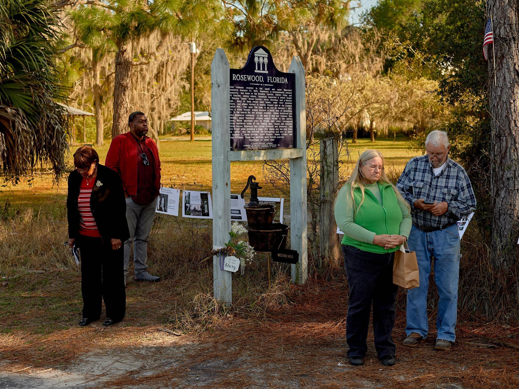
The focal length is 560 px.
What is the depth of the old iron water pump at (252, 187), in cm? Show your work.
Opposite edges: (254, 176), (248, 205)
Real size ~ 31.1 cm
Size in pixels = sqrt((254 - 248)**2 + (205 - 176)**2) = 30 px
Depth = focal length * real size / size in pixels = 560 * 31.1 / 30 = 580.5 cm
